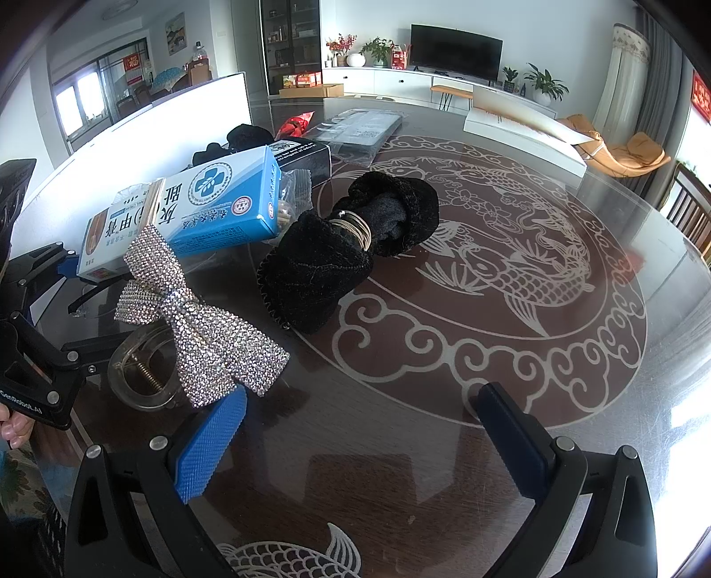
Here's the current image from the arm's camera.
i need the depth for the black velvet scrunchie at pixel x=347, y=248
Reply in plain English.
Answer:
Its depth is about 4.1 inches.
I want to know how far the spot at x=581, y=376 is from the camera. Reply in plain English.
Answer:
Estimated at 4.4 inches.
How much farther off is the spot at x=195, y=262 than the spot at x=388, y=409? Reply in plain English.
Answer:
Something like 2.1 inches.
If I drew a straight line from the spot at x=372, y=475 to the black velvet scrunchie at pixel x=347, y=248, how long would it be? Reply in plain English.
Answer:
Approximately 3.5 inches.
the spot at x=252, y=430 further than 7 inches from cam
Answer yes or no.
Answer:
no
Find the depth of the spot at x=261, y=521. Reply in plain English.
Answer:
Roughly 3.1 inches.
